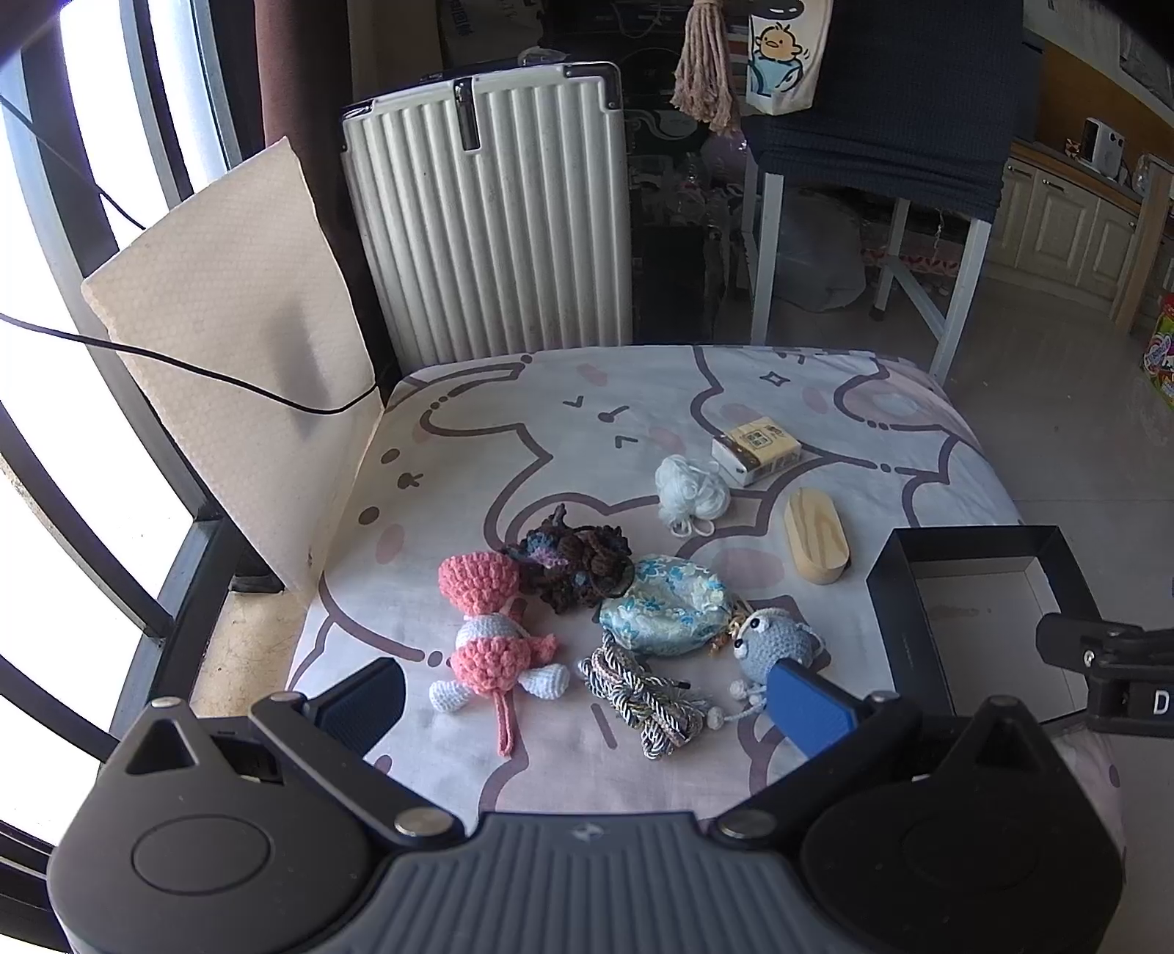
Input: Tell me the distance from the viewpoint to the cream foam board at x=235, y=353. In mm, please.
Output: Roughly 360 millimetres.
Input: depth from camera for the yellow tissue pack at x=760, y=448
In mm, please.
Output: I'd estimate 505 millimetres.
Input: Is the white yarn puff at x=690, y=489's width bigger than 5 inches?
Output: no
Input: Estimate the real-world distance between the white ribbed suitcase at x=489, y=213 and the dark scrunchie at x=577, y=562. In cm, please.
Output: It comes to 45.6 centimetres.
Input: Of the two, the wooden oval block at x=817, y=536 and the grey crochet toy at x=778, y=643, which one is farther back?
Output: That would be the wooden oval block.
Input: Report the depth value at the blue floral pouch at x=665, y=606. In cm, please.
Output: Estimated at 39.9 centimetres.
